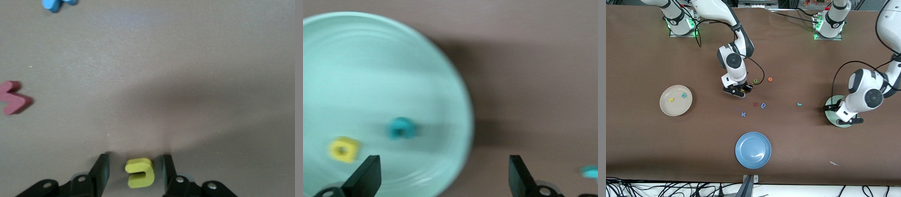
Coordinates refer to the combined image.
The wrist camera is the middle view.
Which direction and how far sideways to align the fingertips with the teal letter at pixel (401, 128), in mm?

Left by 47 mm.

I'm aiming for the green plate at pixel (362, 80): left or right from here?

Left.

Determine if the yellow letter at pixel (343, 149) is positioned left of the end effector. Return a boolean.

True

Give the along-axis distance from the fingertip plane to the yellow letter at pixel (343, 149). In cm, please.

5.6 cm.

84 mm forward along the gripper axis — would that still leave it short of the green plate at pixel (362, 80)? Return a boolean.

False

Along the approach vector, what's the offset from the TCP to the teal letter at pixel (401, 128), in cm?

5.1 cm.

